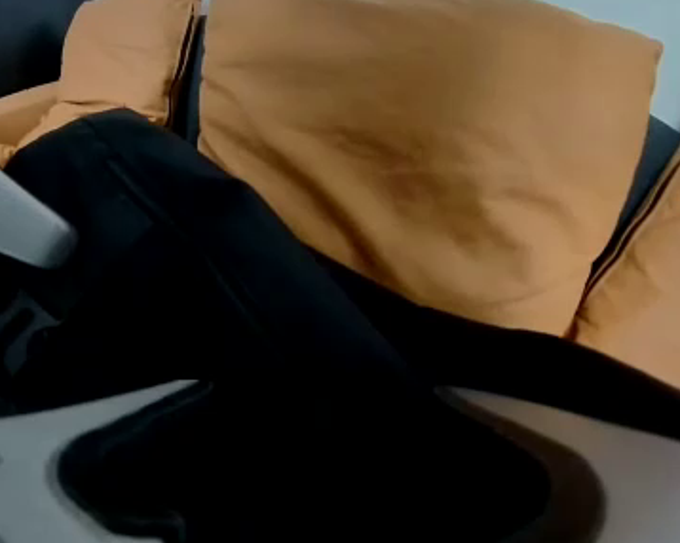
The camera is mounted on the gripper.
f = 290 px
What's the distance from my viewpoint to the spot at x=111, y=12, in centimeters? Digits only. 31.6
What's the distance from my viewpoint to the spot at x=390, y=73, in centimeters? Digits only. 19.5
What's the distance from my viewpoint to the spot at x=323, y=177, in centimeters? Digits only. 24.2
What's the distance from my viewpoint to the spot at x=472, y=200, in centimeters? Digits only. 21.0
What's the distance from my viewpoint to the spot at x=295, y=2, in centimeters? Digits only. 20.7
What's the distance from my viewpoint to the spot at x=403, y=211, in centimeters? Digits only. 22.9
